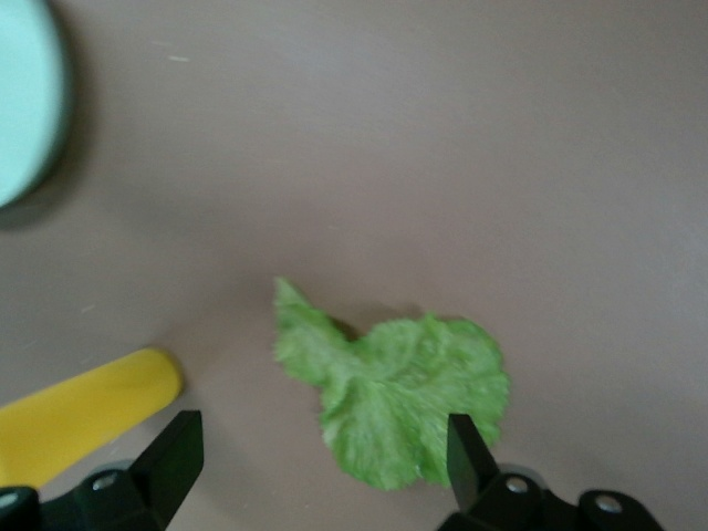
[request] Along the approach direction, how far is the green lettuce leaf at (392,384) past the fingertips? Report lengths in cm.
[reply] Roughly 10.1 centimetres.
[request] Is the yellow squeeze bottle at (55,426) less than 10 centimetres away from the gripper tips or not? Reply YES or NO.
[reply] NO.
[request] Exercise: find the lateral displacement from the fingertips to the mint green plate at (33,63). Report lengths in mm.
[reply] Left: 231 millimetres.
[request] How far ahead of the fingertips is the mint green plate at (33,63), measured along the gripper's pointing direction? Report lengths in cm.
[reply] Roughly 18.2 centimetres.
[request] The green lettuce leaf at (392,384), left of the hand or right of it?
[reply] Right.
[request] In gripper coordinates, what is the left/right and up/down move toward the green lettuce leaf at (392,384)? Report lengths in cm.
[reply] Right: 3.4 centimetres, down: 2.6 centimetres.
